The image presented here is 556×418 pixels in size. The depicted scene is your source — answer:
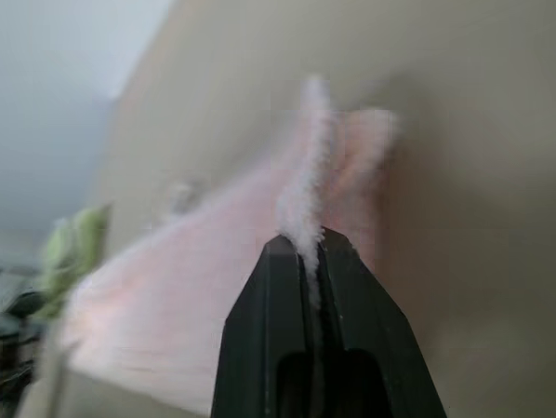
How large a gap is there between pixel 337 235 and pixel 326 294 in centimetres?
1.6

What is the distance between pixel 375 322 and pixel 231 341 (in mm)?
25

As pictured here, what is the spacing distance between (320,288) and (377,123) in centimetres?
6.5

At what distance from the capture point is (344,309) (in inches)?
2.55

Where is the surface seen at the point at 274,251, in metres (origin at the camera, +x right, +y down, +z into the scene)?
(-0.001, 0.009, 0.076)

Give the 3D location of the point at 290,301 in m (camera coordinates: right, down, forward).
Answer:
(0.002, 0.016, 0.066)

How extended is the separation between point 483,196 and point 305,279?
0.180 ft

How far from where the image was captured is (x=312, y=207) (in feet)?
0.296

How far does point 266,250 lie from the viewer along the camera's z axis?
0.077 meters

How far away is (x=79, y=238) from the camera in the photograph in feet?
1.616

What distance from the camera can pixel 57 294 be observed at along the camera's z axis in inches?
19.12

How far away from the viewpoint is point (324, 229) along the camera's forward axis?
0.083 metres

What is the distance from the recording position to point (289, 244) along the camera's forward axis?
3.15 inches

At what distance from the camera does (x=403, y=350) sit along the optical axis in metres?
0.061

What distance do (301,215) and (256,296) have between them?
0.025 meters

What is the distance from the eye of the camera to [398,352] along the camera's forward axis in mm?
61

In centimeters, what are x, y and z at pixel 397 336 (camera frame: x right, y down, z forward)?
(2.0, 2.2, 6.3)
